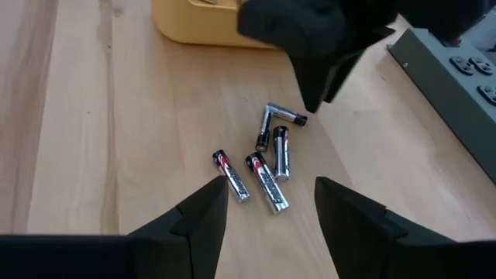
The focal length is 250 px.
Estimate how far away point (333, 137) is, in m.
0.244
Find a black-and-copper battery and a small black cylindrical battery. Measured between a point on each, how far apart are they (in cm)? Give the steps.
Black-and-copper battery: at (221, 159), depth: about 19.0 cm
Small black cylindrical battery: at (281, 131), depth: about 21.6 cm
Gap across the image: about 5.4 cm
Depth gap = 21.6 - 19.0 = 2.6 cm
Total distance = sqrt(gap across the image^2 + depth gap^2) = sqrt(5.4^2 + 2.6^2) = 6.0 cm
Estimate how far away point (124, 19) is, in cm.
25.9
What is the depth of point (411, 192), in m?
0.231
